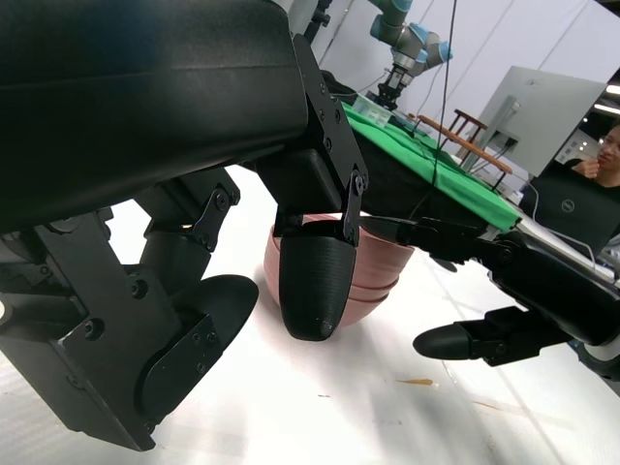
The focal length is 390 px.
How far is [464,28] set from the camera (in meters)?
2.07

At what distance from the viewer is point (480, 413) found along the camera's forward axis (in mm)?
350

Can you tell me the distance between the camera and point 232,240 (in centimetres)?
39.8

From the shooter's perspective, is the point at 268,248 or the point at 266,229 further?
the point at 266,229

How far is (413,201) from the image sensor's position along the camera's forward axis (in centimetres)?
107.6

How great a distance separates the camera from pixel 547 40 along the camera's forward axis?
210.6cm

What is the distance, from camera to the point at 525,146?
5.019 ft

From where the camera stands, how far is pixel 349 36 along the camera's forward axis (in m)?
1.93

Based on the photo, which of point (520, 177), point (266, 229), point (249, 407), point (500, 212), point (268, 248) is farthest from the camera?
point (520, 177)

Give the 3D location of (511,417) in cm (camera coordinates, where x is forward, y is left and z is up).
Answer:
(36.8, -19.0, -17.9)

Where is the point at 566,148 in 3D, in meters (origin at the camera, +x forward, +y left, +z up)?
(1.426, -0.940, 0.315)

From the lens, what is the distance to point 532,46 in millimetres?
2118

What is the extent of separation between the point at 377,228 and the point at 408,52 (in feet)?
4.07

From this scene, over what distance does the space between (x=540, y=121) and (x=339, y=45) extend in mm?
1024

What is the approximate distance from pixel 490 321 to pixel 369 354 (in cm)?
11.2

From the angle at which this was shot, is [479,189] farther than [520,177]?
No

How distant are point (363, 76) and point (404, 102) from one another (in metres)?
0.27

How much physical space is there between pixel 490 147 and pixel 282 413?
5.784 feet

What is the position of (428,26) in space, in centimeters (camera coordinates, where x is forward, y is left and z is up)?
(203.6, -60.5, 110.1)

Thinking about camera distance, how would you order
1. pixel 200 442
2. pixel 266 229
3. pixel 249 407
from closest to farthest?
pixel 200 442, pixel 249 407, pixel 266 229

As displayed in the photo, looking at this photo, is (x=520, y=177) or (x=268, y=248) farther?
(x=520, y=177)

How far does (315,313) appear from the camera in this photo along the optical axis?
131mm

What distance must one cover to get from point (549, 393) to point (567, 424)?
0.149 ft
